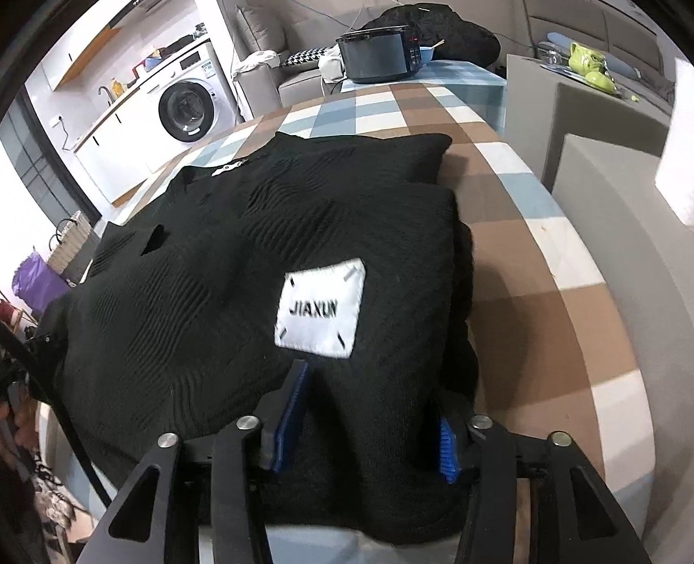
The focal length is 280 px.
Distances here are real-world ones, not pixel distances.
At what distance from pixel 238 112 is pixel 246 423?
220.8 centimetres

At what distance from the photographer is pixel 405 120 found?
320 millimetres

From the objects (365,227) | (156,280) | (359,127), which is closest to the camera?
(365,227)

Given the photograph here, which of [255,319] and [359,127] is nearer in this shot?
[255,319]

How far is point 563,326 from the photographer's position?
0.404 feet

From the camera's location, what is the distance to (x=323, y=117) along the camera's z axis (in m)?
0.394

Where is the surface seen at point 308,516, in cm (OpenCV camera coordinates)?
(-1.8, 9.8, 8.6)

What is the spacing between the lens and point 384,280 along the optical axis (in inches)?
4.35

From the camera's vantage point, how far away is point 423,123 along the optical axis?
0.302 metres

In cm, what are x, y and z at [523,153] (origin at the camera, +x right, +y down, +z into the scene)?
(45.0, -34.4, 56.7)

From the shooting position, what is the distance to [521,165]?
215 mm

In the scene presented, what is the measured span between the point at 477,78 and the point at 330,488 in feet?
3.786

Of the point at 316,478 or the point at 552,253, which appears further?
the point at 552,253

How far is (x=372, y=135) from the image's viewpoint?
0.303 metres

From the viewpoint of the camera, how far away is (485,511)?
0.039 meters

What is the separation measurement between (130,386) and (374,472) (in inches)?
7.31

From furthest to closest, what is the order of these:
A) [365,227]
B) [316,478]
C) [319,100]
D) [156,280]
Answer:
[319,100], [156,280], [365,227], [316,478]

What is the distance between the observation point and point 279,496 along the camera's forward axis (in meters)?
0.090

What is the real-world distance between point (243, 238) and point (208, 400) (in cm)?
9.5

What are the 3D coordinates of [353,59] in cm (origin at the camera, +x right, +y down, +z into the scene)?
(1.2, -81.6, 78.7)

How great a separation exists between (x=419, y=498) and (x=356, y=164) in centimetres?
24.4

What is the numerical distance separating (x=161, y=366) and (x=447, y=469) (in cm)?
17.7

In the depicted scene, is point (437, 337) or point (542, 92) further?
point (542, 92)
